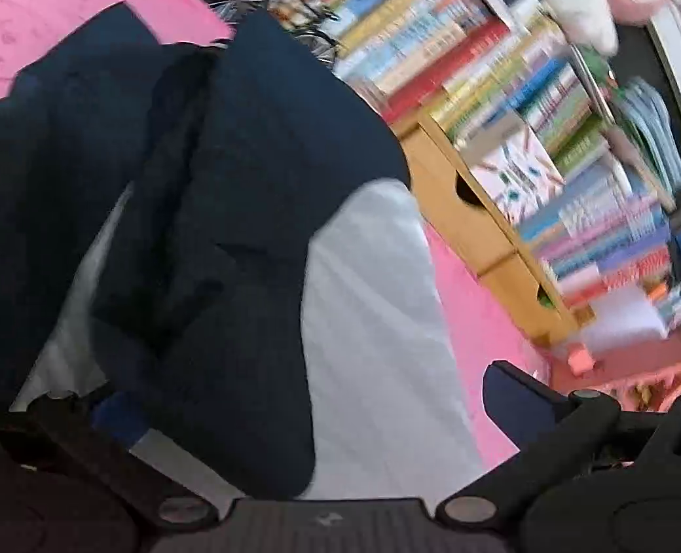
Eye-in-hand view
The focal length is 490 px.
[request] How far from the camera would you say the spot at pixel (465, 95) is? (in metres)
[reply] roughly 0.557 m
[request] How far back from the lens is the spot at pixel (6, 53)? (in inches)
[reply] roughly 6.4 in
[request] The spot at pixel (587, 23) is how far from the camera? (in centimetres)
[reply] roughly 48.9 cm
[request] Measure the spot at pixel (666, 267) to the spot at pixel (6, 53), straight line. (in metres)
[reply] roughly 0.884 m
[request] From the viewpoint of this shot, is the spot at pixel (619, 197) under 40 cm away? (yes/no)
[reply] no
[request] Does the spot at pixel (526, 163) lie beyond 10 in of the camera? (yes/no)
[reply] yes
